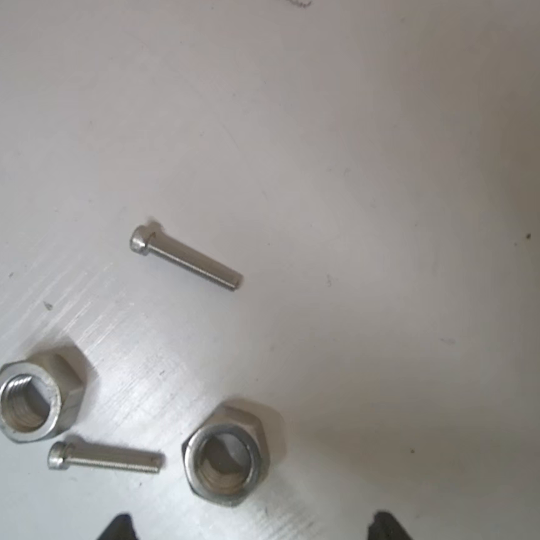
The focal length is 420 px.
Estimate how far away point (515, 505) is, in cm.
12.5
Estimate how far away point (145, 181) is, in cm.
13.7
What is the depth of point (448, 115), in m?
0.127
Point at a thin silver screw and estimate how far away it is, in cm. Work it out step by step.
Position in the image: (149, 240)
Edge pixels: (132, 234), (241, 277)
Size in the image = √((241 - 132)² + (277 - 234)²) = 117 px
True size ≈ 3.6 cm
Depth = focal length · true size / size in the image = 420 · 3.6 / 117 = 12.9 cm
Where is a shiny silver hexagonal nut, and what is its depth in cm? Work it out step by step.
Position in the image: (224, 449)
Edge pixels: (198, 428), (257, 485)
Size in the image = √((257 - 198)² + (485 - 428)²) = 82 px
True size ≈ 2.3 cm
Depth = focal length · true size / size in the image = 420 · 2.3 / 82 = 11.8 cm
